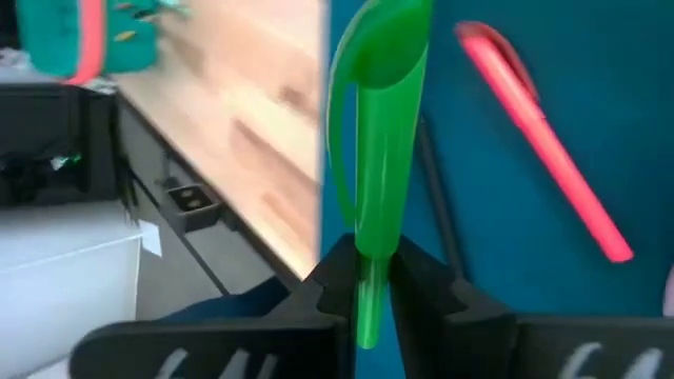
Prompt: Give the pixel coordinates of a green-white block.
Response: Not in view

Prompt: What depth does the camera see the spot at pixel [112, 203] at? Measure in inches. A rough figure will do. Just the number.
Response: 116

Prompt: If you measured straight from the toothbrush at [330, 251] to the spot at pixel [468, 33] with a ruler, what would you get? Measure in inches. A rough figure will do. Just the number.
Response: Not visible

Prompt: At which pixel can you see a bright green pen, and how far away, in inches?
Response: [381, 125], 3 inches

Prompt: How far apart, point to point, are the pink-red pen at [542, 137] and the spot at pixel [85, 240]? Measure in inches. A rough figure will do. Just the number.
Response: 131

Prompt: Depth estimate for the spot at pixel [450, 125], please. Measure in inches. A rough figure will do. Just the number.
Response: 8

